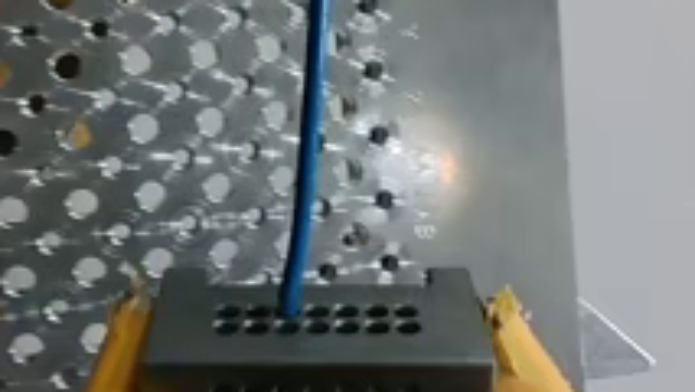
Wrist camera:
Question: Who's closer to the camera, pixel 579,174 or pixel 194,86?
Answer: Pixel 194,86 is nearer the lens.

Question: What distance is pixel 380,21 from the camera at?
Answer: Approximately 29.8 cm.

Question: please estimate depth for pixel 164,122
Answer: Depth: 28.5 cm.

